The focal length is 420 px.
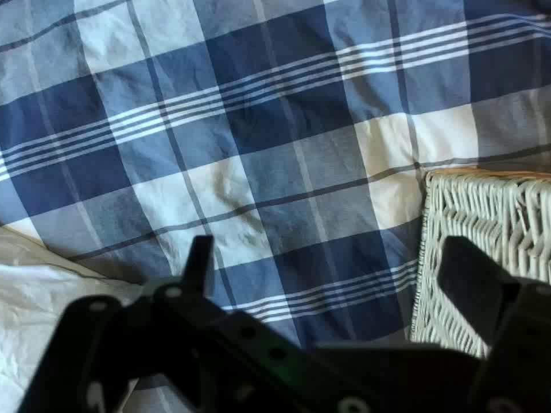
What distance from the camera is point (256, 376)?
0.080 metres

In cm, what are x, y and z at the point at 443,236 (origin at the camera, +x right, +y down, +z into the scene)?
(20.6, 3.7, 53.6)

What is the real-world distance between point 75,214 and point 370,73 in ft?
1.462

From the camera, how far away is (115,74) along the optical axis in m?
0.541

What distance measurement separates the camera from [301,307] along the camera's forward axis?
1.992 ft

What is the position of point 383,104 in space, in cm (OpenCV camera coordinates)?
(13.6, -13.0, 54.6)

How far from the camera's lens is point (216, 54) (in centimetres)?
53.3

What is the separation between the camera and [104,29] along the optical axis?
0.529 metres

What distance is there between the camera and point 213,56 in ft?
1.749

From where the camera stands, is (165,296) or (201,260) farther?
(201,260)

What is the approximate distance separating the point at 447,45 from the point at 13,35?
554 millimetres

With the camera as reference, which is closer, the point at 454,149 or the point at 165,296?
the point at 165,296

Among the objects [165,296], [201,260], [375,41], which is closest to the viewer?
[165,296]

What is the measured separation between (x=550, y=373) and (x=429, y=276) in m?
0.517

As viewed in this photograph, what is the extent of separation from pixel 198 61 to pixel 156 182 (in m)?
0.171

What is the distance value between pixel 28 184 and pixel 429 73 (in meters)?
0.557

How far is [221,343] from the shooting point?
0.088 meters

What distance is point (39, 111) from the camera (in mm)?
554

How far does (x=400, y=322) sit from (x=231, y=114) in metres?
0.376

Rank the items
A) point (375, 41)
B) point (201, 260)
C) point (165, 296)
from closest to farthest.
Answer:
point (165, 296) → point (201, 260) → point (375, 41)

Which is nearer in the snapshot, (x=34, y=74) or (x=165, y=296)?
(x=165, y=296)

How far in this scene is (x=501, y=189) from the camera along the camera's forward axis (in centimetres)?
40.8

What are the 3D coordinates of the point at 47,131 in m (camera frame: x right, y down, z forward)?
(-0.315, -0.104, 0.560)
